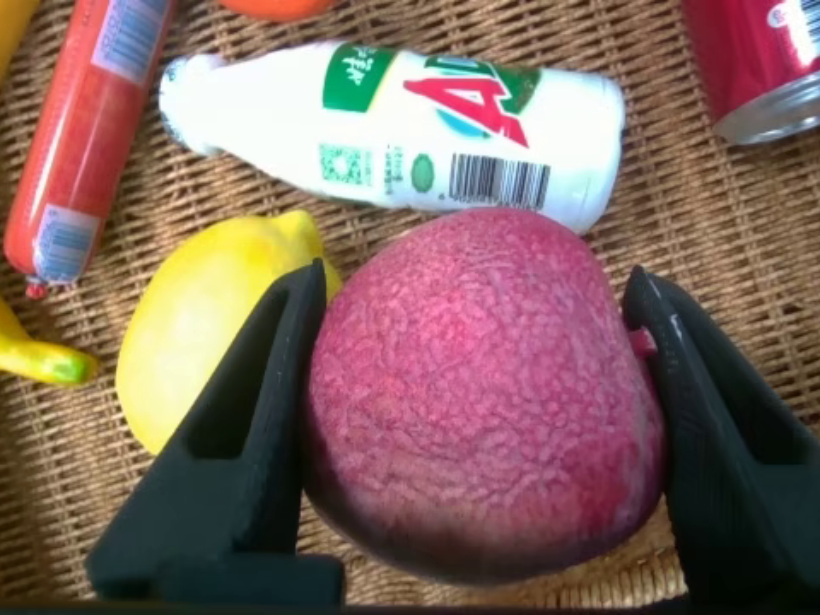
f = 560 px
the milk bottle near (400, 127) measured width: 5 cm
